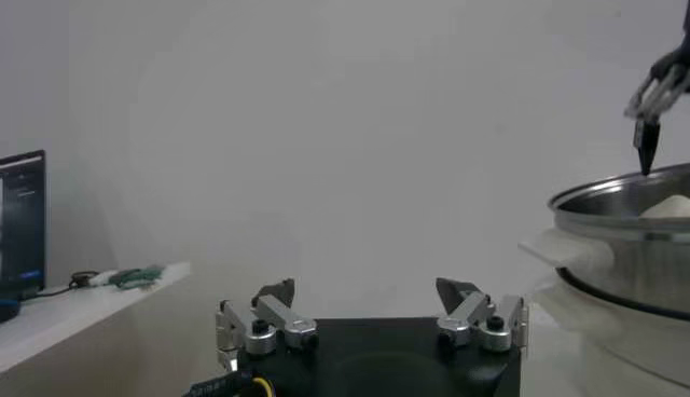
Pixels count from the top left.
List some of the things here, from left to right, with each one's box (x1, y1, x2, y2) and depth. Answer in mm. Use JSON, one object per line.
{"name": "black computer monitor", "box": [0, 151, 46, 300], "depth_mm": 665}
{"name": "metal steamer pot", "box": [550, 164, 690, 321], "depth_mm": 265}

